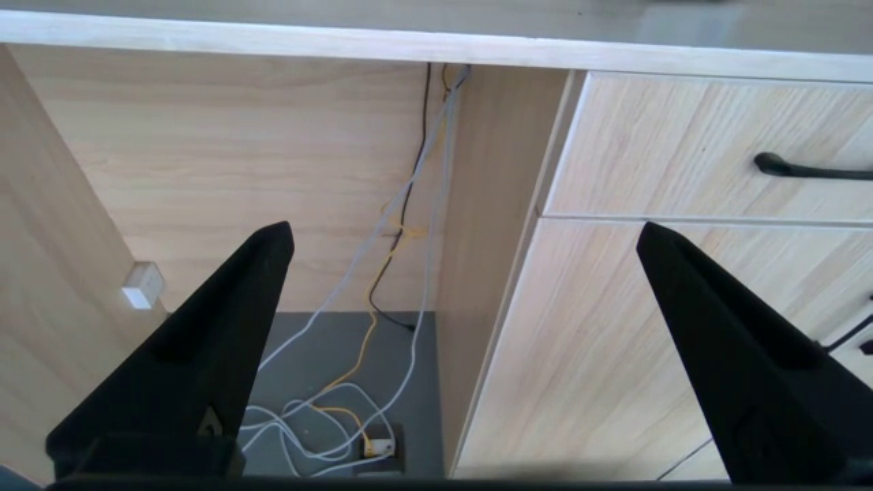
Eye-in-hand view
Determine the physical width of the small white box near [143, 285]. Close to 8.1cm.
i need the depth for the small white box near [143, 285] The depth is 108.6cm.
